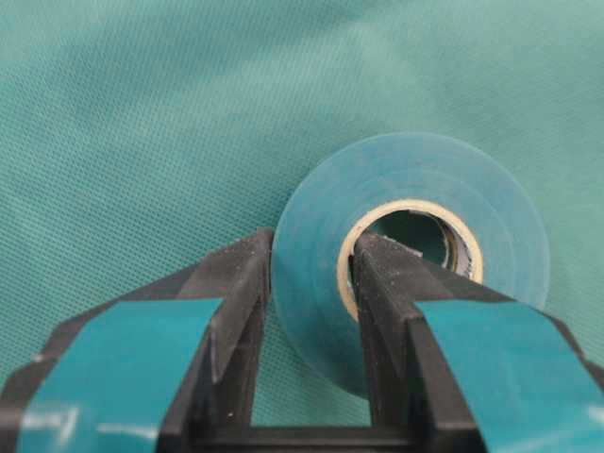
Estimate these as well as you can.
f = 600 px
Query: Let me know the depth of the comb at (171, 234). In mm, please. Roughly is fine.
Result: not in view
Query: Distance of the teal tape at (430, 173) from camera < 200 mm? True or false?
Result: true
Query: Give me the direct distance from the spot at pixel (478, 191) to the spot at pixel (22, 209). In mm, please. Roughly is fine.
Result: 128
